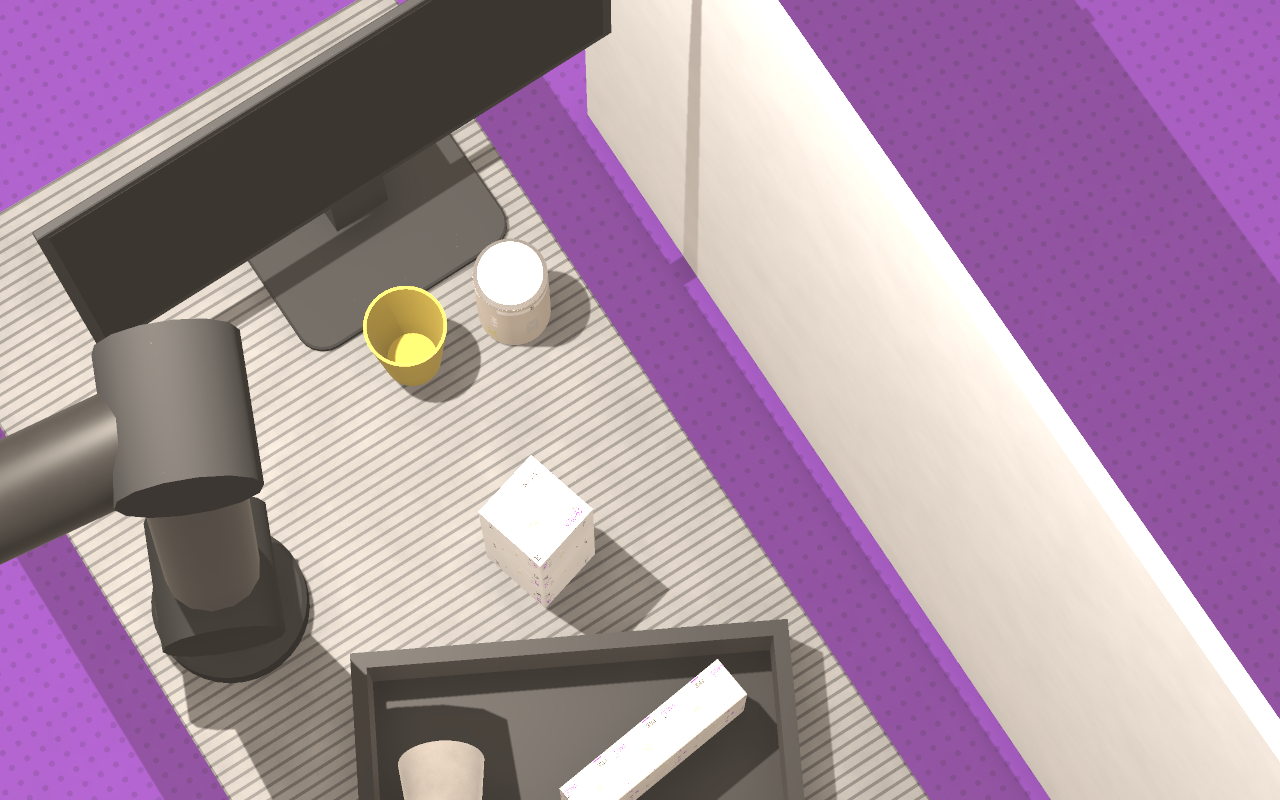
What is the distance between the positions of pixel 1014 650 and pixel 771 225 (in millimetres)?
505

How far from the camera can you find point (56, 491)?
2280 millimetres

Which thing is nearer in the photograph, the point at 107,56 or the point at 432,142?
the point at 432,142

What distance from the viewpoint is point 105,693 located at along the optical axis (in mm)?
3672

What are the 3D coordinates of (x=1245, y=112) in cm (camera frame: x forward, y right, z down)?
(384.7, 70.2, -33.4)

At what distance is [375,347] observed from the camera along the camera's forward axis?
2.94 metres

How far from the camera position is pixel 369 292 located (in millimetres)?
3014

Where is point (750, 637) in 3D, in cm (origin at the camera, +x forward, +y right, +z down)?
(287.1, 9.6, 20.6)

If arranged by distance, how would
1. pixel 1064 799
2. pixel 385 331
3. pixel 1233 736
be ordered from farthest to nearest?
pixel 1064 799
pixel 385 331
pixel 1233 736

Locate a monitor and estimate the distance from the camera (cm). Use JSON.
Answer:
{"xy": [323, 174], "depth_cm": 283.9}

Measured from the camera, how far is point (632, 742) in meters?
2.83

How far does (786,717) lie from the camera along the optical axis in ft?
9.36

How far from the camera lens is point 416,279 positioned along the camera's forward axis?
3.02m

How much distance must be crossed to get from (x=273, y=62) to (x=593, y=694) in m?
0.66

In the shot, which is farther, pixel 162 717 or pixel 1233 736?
pixel 162 717

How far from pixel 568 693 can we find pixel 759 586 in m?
0.20

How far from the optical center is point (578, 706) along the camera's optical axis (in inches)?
115.24

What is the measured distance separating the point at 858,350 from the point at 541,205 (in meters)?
0.68

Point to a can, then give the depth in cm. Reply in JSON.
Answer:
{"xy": [512, 291], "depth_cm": 289.8}
